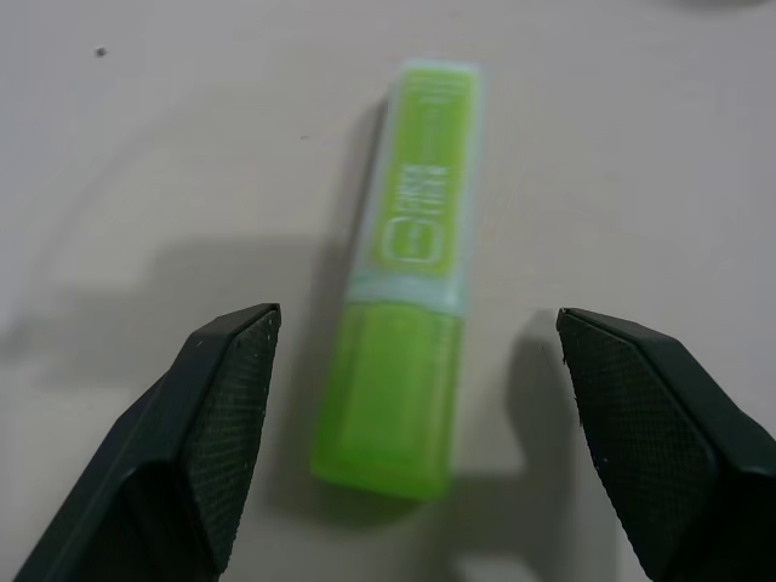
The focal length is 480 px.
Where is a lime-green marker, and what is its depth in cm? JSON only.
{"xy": [383, 435], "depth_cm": 8.2}
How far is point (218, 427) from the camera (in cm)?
6.7
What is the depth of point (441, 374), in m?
0.09
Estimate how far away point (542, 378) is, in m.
0.10
